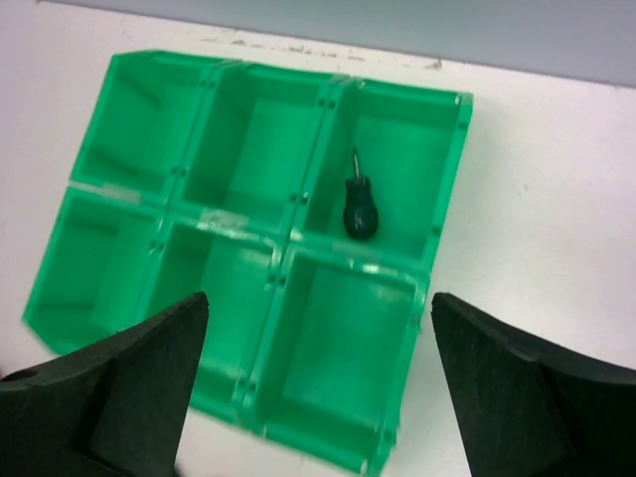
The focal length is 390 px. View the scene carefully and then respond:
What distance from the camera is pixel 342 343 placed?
0.380 meters

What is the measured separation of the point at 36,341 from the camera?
455 millimetres

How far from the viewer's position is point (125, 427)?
87mm

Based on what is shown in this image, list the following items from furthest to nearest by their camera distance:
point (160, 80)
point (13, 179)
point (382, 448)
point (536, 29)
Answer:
point (13, 179), point (160, 80), point (536, 29), point (382, 448)

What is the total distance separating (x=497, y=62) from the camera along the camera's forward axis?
1.237 ft

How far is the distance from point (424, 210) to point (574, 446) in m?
0.323

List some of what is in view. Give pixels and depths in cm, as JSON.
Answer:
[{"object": "small dark screwdriver", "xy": [359, 211], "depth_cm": 36.6}]

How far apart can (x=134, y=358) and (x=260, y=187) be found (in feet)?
1.129

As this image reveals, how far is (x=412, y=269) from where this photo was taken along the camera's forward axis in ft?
1.000

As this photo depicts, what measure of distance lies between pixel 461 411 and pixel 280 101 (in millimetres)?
367

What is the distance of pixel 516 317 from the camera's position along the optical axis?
354 millimetres

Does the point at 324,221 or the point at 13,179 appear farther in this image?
the point at 13,179

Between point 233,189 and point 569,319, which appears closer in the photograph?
point 569,319

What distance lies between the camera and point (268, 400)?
0.349 m

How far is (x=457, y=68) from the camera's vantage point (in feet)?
1.316

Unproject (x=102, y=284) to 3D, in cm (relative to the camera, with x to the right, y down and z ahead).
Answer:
(-25.1, 5.0, 44.3)

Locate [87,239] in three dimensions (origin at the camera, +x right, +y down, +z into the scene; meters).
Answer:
(-0.250, -0.001, 0.413)

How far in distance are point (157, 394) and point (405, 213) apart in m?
0.313
